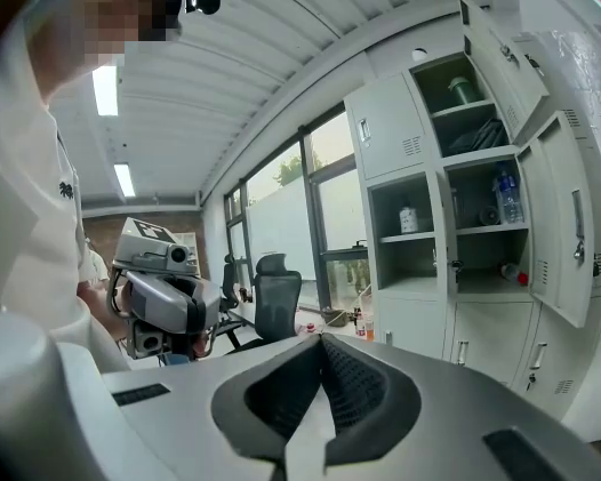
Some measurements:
In this photo, of point x=193, y=231 and point x=173, y=187, the more distant one is point x=193, y=231.
The distance from point x=173, y=187 to point x=299, y=259 is 3.37 m.
The distance from point x=250, y=295 to point x=365, y=101 is 3.10 m.
Point x=299, y=259 and point x=226, y=187 differ in depth, and the closer of them is point x=299, y=259.
The range from the camera to point x=365, y=101 is 0.62 m.
The estimated depth of point x=250, y=295 from the camera is 3.01 m.
